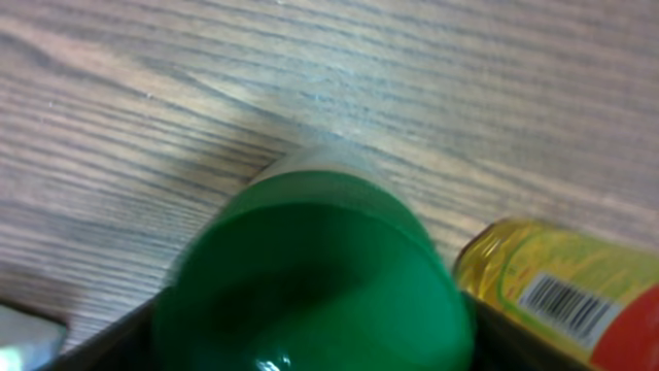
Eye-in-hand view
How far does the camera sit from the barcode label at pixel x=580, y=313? In camera coordinates, the barcode label at pixel x=580, y=313 has a depth of 106 millimetres.
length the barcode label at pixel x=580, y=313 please Lengthwise, the barcode label at pixel x=580, y=313 comes in at around 28 millimetres.
